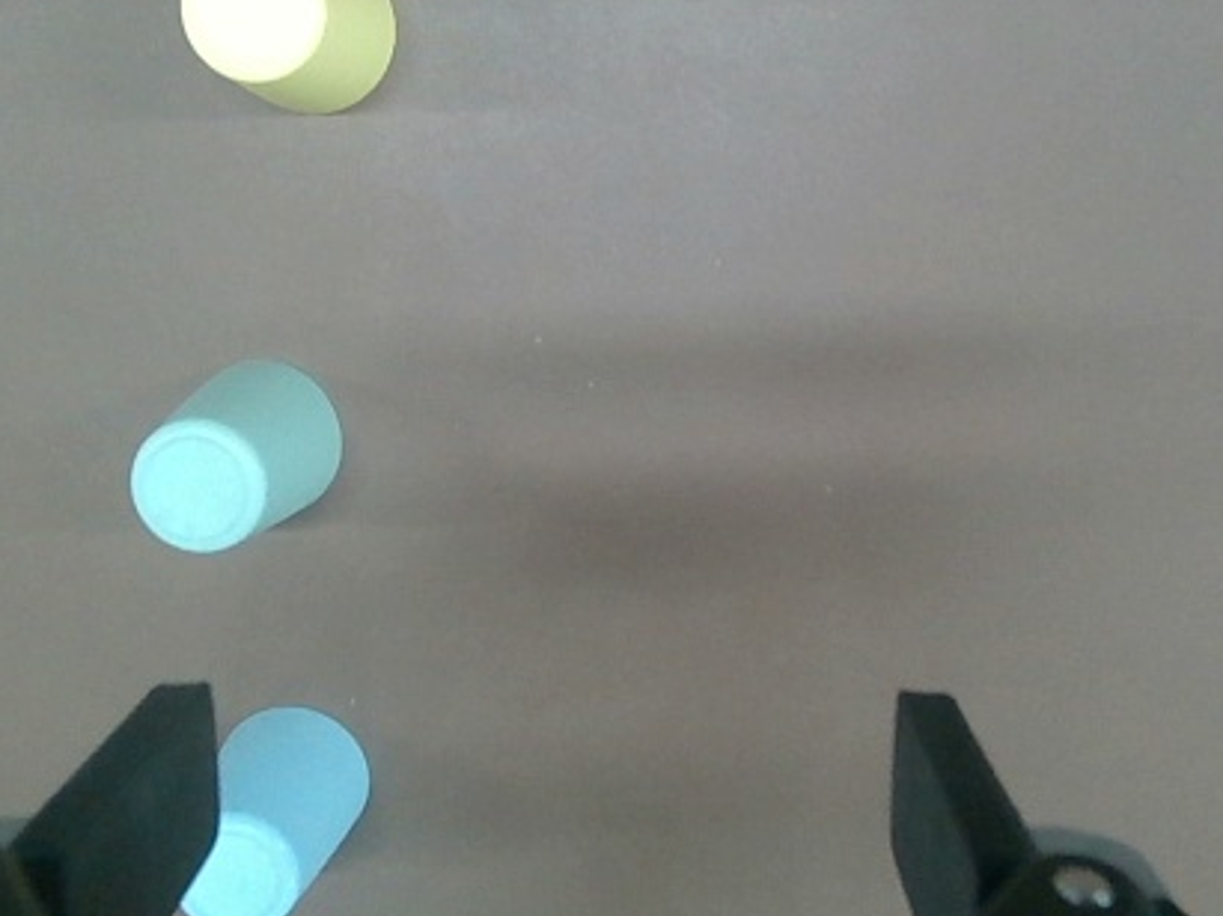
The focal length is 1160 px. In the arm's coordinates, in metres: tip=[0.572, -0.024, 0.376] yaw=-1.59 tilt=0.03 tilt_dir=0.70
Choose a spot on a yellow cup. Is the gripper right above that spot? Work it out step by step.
Yellow cup: at (284, 19)
Where the gripper would land: (629, 349)
Gap right in the picture ≈ -0.129 m
Gap up in the picture ≈ 0.144 m
Picture right, in the arm's axes = (cos(yaw), sin(yaw)) = (cos(-1.59), sin(-1.59)) = (-0.019, -1.000)
Picture up, in the arm's axes = (-sin(yaw), cos(yaw)) = (1.000, -0.019)
Move = gap right · picture right + gap up · picture up = -0.129 · (-0.019, -1.000) + 0.144 · (1.000, -0.019) = (0.146, 0.126) m
New position = tip + move = (0.572, -0.024) + (0.146, 0.126) = (0.718, 0.102) m
Length of the move = √(0.146² + 0.126²) = 0.193 m
Lined up (within 0.02 m)? 0.193 ≥ 0.02, so no
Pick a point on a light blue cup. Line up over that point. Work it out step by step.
Light blue cup: at (275, 813)
Where the gripper would land: (629, 349)
Gap right in the picture ≈ -0.157 m
Gap up in the picture ≈ -0.193 m
Picture right, in the arm's axes = (cos(yaw), sin(yaw)) = (cos(-1.59), sin(-1.59)) = (-0.019, -1.000)
Picture up, in the arm's axes = (-sin(yaw), cos(yaw)) = (1.000, -0.019)
Move = gap right · picture right + gap up · picture up = -0.157 · (-0.019, -1.000) + (-0.193) · (1.000, -0.019) = (-0.190, 0.161) m
New position = tip + move = (0.572, -0.024) + (-0.190, 0.161) = (0.382, 0.137) m
Length of the move = √((-0.190)² + 0.161²) = 0.249 m
Lined up before moving (within 0.02 m)? 0.249 ≥ 0.02, so no
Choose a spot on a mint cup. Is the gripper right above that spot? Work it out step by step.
Mint cup: at (227, 450)
Where the gripper would land: (629, 349)
Gap right in the picture ≈ -0.162 m
Gap up in the picture ≈ -0.027 m
Picture right, in the arm's axes = (cos(yaw), sin(yaw)) = (cos(-1.59), sin(-1.59)) = (-0.019, -1.000)
Picture up, in the arm's axes = (-sin(yaw), cos(yaw)) = (1.000, -0.019)
Move = gap right · picture right + gap up · picture up = -0.162 · (-0.019, -1.000) + (-0.027) · (1.000, -0.019) = (-0.024, 0.163) m
New position = tip + move = (0.572, -0.024) + (-0.024, 0.163) = (0.548, 0.139) m
Length of the move = √((-0.024)² + 0.163²) = 0.165 m
Lined up (within 0.02 m)? 0.165 ≥ 0.02, so no
